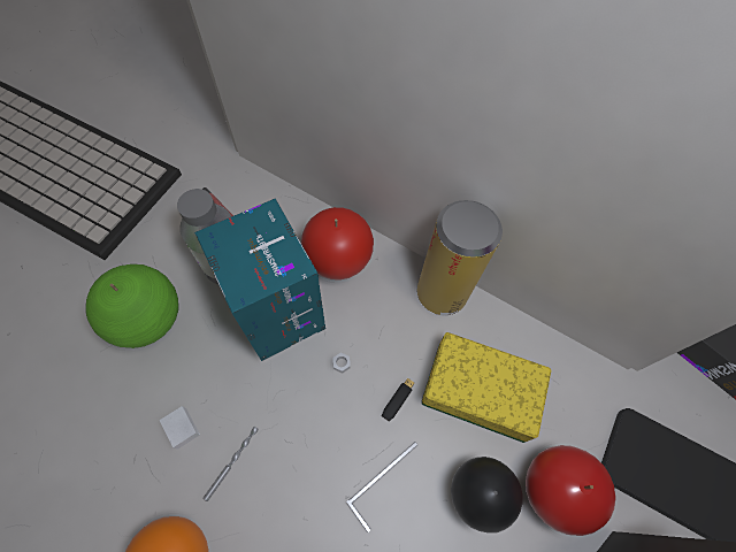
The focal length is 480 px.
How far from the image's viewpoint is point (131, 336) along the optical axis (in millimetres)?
417

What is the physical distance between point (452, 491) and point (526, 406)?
9.7 cm

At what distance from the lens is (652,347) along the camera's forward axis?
1.384 ft

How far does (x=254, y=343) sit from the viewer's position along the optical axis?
1.366 feet

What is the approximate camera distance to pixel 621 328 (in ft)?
1.392

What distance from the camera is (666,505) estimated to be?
412 millimetres

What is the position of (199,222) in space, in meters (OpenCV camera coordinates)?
(-0.144, -0.046, 0.405)

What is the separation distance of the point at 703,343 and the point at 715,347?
0.010m

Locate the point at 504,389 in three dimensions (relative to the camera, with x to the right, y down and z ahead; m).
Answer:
(0.119, 0.100, 0.423)

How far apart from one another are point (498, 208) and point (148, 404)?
0.359m

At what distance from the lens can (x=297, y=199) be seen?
547mm

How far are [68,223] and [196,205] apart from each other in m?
0.200

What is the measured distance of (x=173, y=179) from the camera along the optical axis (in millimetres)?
545

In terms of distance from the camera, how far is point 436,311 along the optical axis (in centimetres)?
47.8

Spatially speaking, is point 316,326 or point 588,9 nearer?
point 588,9

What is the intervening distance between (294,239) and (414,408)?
7.76 inches

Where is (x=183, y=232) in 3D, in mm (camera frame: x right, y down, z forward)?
(-166, -39, 424)

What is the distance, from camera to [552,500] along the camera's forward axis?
1.211 ft

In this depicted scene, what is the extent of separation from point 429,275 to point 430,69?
180mm
